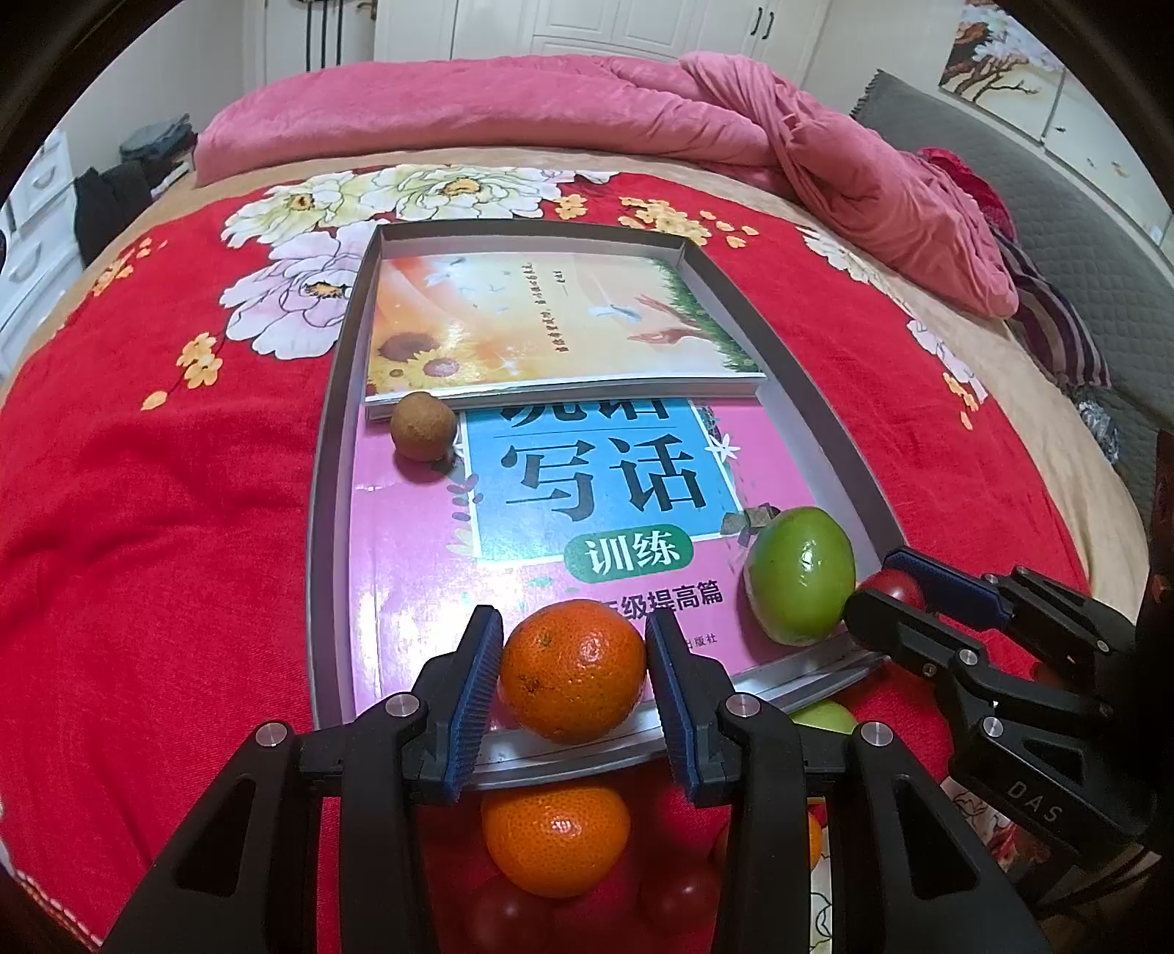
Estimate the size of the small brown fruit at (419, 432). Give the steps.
Actual span ≈ 2.5 cm
Edge pixels: (407, 458), (436, 399)
Span in the image = sqrt((436 - 407)^2 + (458 - 399)^2) = 66 px
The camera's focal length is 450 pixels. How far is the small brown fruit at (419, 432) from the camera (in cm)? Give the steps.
Depth = focal length * actual span / span in the image = 450 * 2.5 / 66 = 17.0 cm
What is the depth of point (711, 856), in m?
0.11
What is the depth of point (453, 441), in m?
0.18
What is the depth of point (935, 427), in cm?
26.0
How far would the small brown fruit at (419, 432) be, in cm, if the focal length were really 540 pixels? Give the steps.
Depth = focal length * actual span / span in the image = 540 * 2.5 / 66 = 20.5 cm
